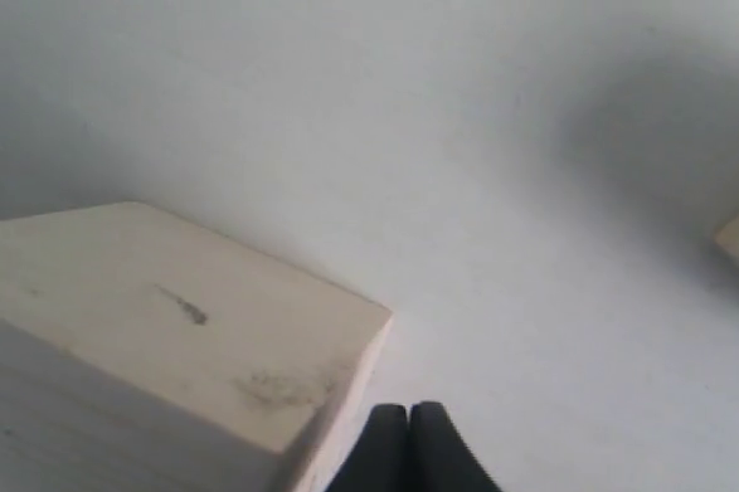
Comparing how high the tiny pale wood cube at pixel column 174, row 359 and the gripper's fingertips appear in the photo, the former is higher.
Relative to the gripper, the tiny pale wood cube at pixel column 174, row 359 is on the left.
